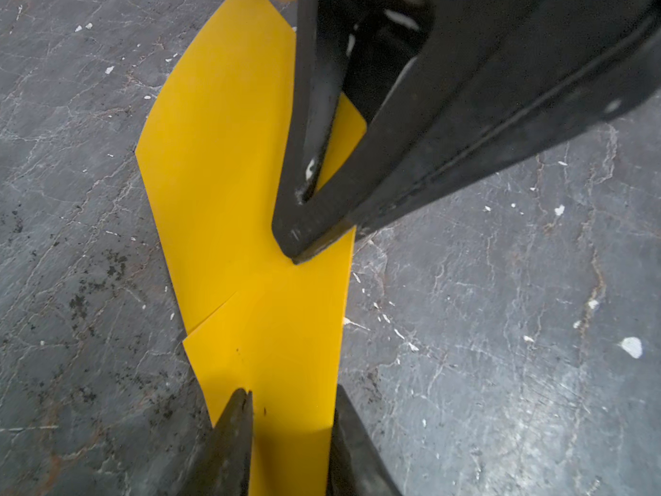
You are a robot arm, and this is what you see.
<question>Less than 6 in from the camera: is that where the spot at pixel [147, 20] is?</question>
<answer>no</answer>
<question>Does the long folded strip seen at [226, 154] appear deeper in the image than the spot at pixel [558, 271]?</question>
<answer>no</answer>
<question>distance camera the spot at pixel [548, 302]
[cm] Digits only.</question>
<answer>14.4</answer>
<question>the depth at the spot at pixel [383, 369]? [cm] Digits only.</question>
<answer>12.7</answer>
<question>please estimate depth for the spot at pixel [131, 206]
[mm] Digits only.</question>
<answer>144</answer>
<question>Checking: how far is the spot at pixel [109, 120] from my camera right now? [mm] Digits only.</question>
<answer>163</answer>
